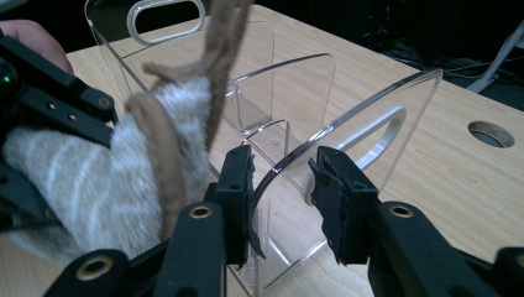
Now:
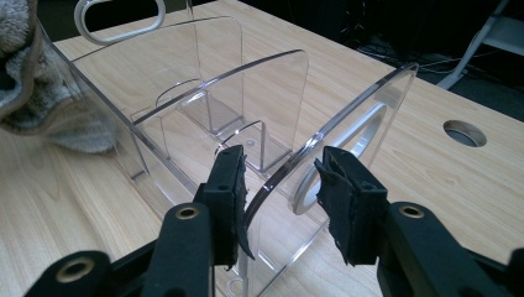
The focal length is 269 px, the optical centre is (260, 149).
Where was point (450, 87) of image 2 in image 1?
[480, 91]
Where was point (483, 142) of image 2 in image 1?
[511, 144]
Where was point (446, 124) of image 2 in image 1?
[471, 125]
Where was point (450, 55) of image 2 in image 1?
[479, 59]
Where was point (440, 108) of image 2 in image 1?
[466, 109]
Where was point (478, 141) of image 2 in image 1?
[505, 142]
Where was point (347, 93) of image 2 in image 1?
[370, 94]
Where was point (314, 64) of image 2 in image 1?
[337, 67]
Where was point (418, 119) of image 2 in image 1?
[441, 120]
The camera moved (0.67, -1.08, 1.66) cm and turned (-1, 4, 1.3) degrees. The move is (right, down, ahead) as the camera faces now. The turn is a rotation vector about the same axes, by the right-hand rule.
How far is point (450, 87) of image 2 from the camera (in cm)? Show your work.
In image 1: (480, 91)
Lens distortion: small
Corrected for the turn = (480, 91) rotated by (1, -4, -1.3) degrees = (450, 85)
Disparity in y = 85 - 87 = -2 px, too small to triangulate
Estimated depth: about 157.6 cm
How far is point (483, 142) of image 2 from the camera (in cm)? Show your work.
In image 1: (511, 144)
Lens distortion: small
Corrected for the turn = (511, 144) rotated by (1, -4, -1.3) degrees = (478, 135)
Disparity in y = 135 - 142 = -7 px, too small to triangulate
Estimated depth: about 32.5 cm
